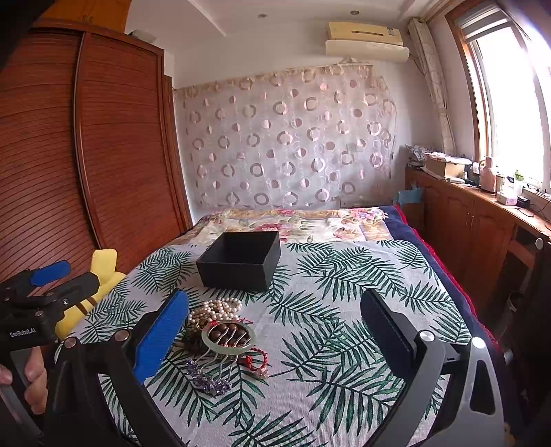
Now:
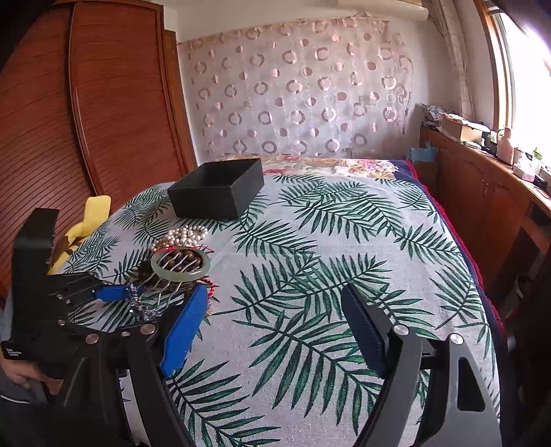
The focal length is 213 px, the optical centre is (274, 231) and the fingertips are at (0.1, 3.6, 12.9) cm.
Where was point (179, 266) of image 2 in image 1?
[231, 340]
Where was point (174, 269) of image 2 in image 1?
[228, 343]
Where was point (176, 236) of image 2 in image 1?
[212, 307]
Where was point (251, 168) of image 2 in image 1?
[273, 243]
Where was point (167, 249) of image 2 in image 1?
[211, 323]
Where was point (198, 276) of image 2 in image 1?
[249, 347]
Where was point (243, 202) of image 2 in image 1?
[270, 275]
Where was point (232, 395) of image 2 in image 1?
[301, 433]
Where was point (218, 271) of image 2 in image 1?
[263, 340]
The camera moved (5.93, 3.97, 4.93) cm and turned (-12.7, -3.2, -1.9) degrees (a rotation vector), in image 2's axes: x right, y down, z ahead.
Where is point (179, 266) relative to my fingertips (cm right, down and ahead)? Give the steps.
In image 1: (231, 340)
Lens distortion: large, but it has little effect on this depth
Without the rotation = (231, 340) rotated by (12.7, 3.2, 1.9) degrees = (244, 284)
Shift in x = 244 - 179 = 65 px
Pixels from centre = 244 - 274 = -30 px
Depth = (focal length * move right - pixels from centre * move ahead) / shift = (213 * 5.93 - (-30) * 4.93) / 65 = (1263.09 - (-147.9)) / 65 = 1410.99 / 65 = 21.7 cm
Right of the camera ~ -10.6 cm
Down from the camera ~ 3.8 cm
Offset = (right, down, depth) - fingertips = (-10.6, 3.8, 21.7) - (0.1, 3.6, 12.9) = (-10.7, 0.2, 8.8) cm
Is that point where the fingertips would close? no
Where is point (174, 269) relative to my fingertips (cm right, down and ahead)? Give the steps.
In image 1: (228, 343)
Lens distortion: large, but it has little effect on this depth
Without the rotation = (228, 343) rotated by (12.7, 3.2, 1.9) degrees = (241, 286)
Shift in x = 241 - 174 = 67 px
Pixels from centre = 241 - 274 = -33 px
Depth = (focal length * move right - pixels from centre * move ahead) / shift = (213 * 5.93 - (-33) * 4.93) / 67 = (1263.09 - (-162.69)) / 67 = 1425.78 / 67 = 21.3 cm
Right of the camera ~ -11.0 cm
Down from the camera ~ 4.1 cm
Offset = (right, down, depth) - fingertips = (-11.0, 4.1, 21.3) - (0.1, 3.6, 12.9) = (-11.1, 0.5, 8.4) cm
Is that point where the fingertips would close? no
